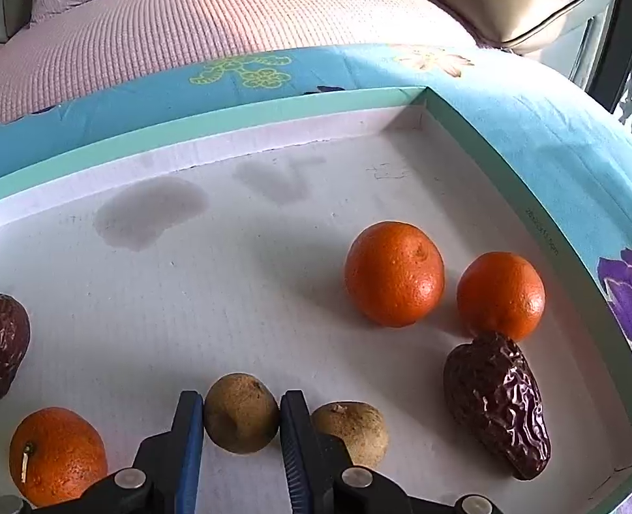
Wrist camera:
Input: Need the camera-distance difference: the surface at column 386, row 140 minus the surface at column 415, row 472. Round it.
Output: About 5 inches.
Input: Which object, the brown longan at column 241, row 415 or the surface at column 42, row 89, has more distance to the camera?
Output: The surface at column 42, row 89.
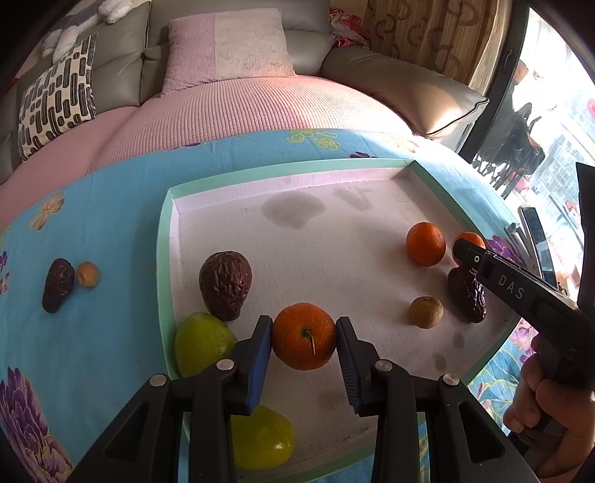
Input: Need the camera-distance difference: the surface at column 163, row 197 minus the surface at column 107, row 257. Round it.
Output: About 2 inches.
Input: Which object, the surface at column 343, row 166 or the orange at column 303, row 336, has more distance to the camera?
Output: The surface at column 343, row 166.
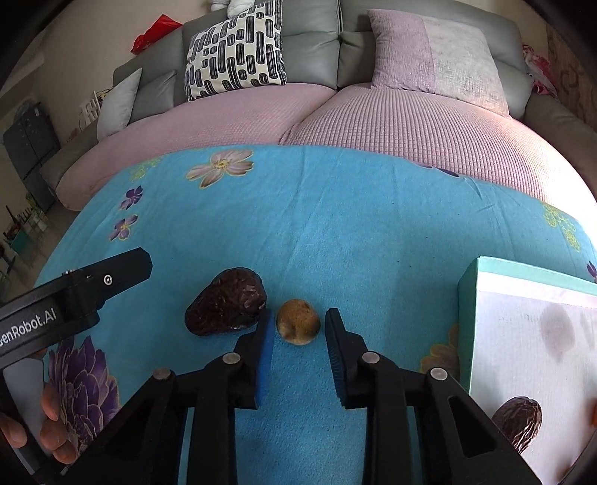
Input: Need the camera-distance difference: the surface at column 446, row 171 minus the large dark wrinkled date at column 226, row 307. Round it.
Output: About 3 inches.
Input: Which object, the surface at column 409, row 111 or the small round tan fruit at column 298, row 326, has more distance to the camera?
Output: The surface at column 409, row 111.
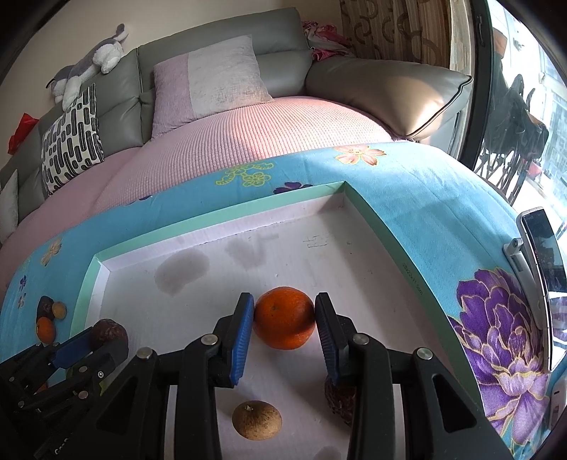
Input: Need the camera-distance difference: the surface at column 445, row 248 minus the orange at column 284, row 317. Round it.
Output: About 2 inches.
Input: Which object, the surface at column 287, row 64 or the surface at column 374, row 247, has more distance to the camera?
Output: The surface at column 287, row 64.
